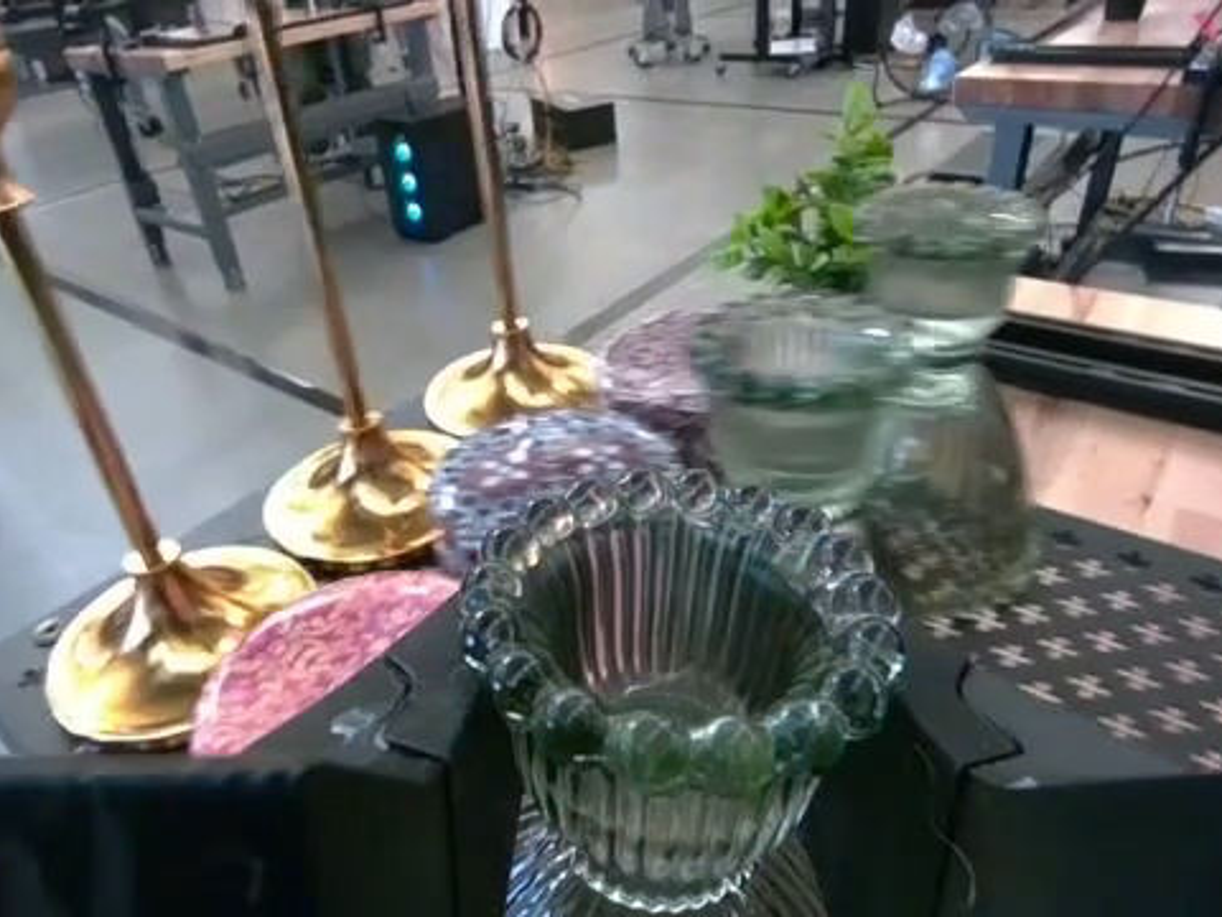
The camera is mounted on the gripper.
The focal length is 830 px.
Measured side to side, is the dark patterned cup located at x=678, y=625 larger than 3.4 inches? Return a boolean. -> False
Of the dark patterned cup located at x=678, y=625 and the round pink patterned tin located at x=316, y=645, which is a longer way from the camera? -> Farther: the round pink patterned tin
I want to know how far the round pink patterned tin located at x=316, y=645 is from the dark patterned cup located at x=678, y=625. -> Best guess: 3.3 inches.
